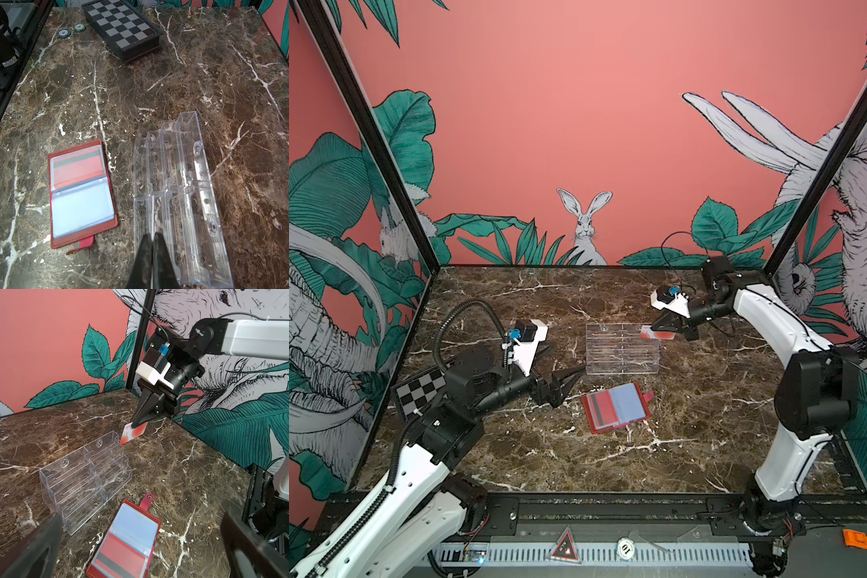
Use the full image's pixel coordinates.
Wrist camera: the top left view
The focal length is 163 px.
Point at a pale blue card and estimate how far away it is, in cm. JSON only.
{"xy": [81, 215], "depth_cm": 26.5}
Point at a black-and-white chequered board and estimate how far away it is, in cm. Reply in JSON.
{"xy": [123, 27], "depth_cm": 44.3}
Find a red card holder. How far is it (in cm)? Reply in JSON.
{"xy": [84, 238], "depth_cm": 25.3}
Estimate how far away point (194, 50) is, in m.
0.462
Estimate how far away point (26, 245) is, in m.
0.253
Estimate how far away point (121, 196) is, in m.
0.287
